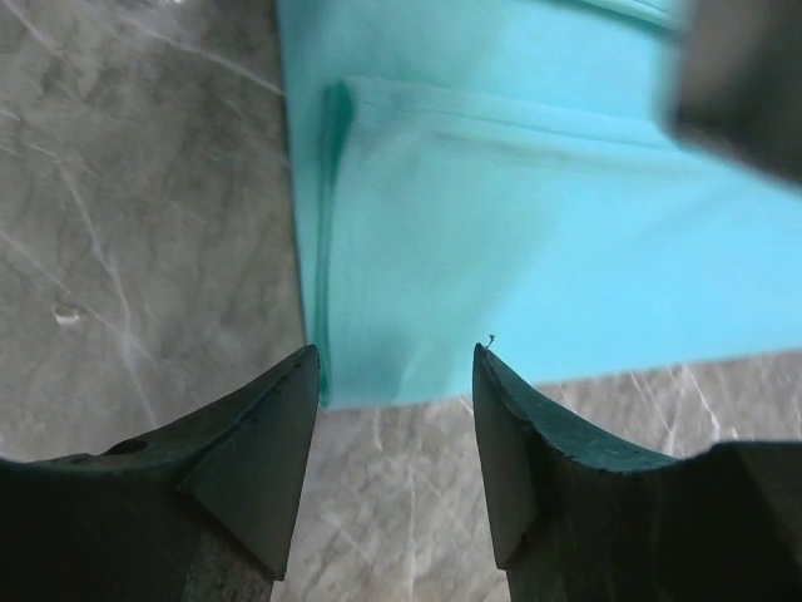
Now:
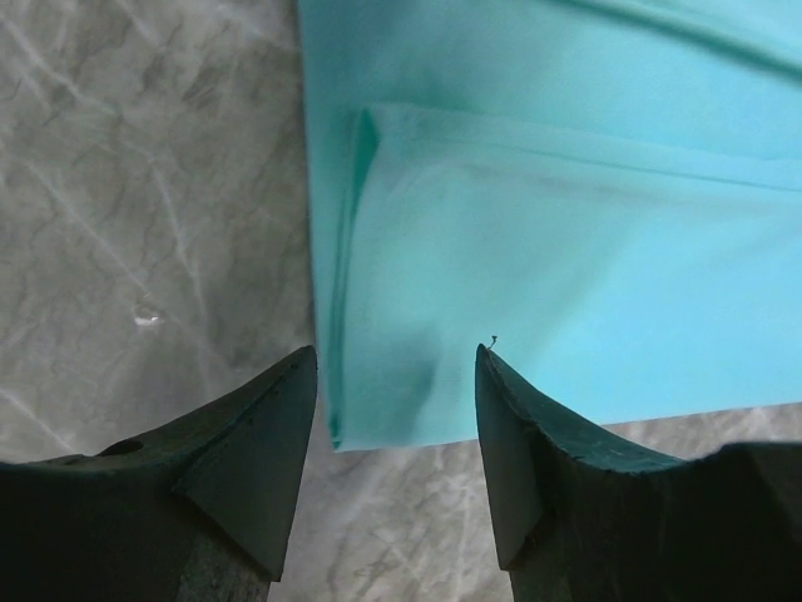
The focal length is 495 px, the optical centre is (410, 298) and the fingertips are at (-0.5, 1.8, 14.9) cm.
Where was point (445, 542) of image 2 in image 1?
[394, 523]
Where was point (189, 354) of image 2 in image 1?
[115, 349]
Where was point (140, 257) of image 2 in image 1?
[56, 257]
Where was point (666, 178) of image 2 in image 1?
[592, 144]
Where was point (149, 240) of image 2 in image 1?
[63, 239]
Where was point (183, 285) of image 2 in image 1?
[102, 282]
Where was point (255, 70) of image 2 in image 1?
[154, 70]
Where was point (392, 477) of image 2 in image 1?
[333, 460]
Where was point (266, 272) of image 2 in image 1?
[185, 265]
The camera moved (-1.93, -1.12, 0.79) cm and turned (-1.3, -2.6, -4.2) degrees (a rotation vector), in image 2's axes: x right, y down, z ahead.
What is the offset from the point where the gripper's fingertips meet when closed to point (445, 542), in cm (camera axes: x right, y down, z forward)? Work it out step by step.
In image 1: (394, 523)
Lens distortion: small
With the camera's turn undone = (394, 523) rotated by (1.3, 2.6, 4.2) degrees = (401, 508)
Parallax in x = 401 - 445 = -44 px
Pixels from centre = 401 - 410 = -9 px
Depth = (focal length * move right - pixels from centre * move ahead) / parallax = (495 * (-1.93) - (-9) * 0.79) / (-44) = (-955.35 - (-7.11)) / (-44) = -948.24 / (-44) = 21.6 cm
Right of the camera = (x - centre x) * depth / focal length = (445 - 410) * 21.6 / 495 = 1.5 cm
Down from the camera = (y - centre y) * depth / focal length = (542 - 298) * 21.6 / 495 = 10.6 cm
From the fingertips = (right, down, depth) - fingertips = (1.5, 10.6, 21.6) - (-0.5, 1.8, 14.9) = (2.0, 8.8, 6.7) cm
Is that point where the fingertips would close? no
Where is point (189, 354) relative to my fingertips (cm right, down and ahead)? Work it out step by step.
In image 1: (115, 349)
Lens distortion: small
With the camera's turn undone = (115, 349) rotated by (1.3, 2.6, 4.2) degrees = (143, 316)
Parallax in x = 143 - 189 = -46 px
Pixels from centre = 143 - 410 = -267 px
Depth = (focal length * move right - pixels from centre * move ahead) / parallax = (495 * (-1.93) - (-267) * 0.79) / (-46) = (-955.35 - (-210.93)) / (-46) = -744.42 / (-46) = 16.2 cm
Right of the camera = (x - centre x) * depth / focal length = (189 - 410) * 16.2 / 495 = -7.2 cm
Down from the camera = (y - centre y) * depth / focal length = (354 - 298) * 16.2 / 495 = 1.8 cm
From the fingertips = (right, down, depth) - fingertips = (-7.2, 1.8, 16.2) - (-0.5, 1.8, 14.9) = (-6.7, 0.0, 1.3) cm
Is that point where the fingertips would close? no
